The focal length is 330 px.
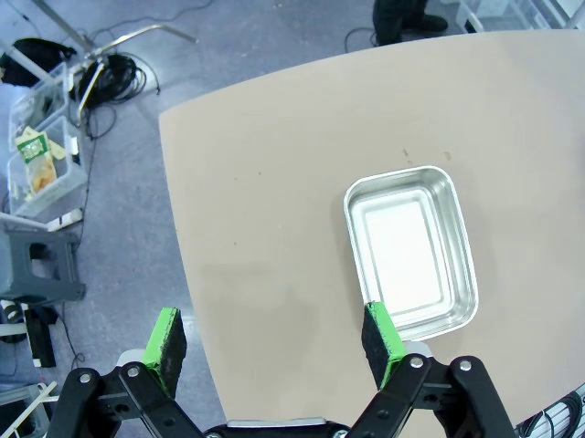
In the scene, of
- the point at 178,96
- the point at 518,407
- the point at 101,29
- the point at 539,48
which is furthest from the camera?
the point at 101,29

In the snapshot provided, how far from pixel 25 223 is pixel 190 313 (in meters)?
0.998

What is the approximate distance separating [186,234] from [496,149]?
1.453ft

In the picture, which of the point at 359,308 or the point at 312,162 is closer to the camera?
the point at 359,308

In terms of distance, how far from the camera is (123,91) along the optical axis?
1.477 m

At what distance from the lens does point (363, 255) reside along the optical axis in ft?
1.303

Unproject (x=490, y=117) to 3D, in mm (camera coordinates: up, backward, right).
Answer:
(153, -401, 285)

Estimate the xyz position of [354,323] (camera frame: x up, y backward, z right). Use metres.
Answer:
(-0.122, -0.387, 0.075)

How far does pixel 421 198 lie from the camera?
398mm

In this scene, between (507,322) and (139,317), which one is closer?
(507,322)

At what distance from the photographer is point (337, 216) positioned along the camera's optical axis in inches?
16.06

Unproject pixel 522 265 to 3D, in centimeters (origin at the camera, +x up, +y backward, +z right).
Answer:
(-5.7, -36.8, 30.9)

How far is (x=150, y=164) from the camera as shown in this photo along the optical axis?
4.592ft

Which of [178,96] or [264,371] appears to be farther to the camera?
[178,96]

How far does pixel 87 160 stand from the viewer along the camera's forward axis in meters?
1.464

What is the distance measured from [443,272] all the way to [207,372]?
1.149 metres

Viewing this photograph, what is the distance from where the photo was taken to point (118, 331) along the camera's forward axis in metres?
1.345

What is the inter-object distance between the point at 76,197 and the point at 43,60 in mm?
921

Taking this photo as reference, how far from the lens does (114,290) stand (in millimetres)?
1364

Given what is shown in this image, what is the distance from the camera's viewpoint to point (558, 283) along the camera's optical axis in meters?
0.357

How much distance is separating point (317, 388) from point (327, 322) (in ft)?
0.286

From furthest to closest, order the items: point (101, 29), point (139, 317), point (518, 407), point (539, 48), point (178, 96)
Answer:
point (101, 29) > point (178, 96) > point (139, 317) > point (539, 48) > point (518, 407)

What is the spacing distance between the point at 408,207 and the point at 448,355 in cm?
19.8
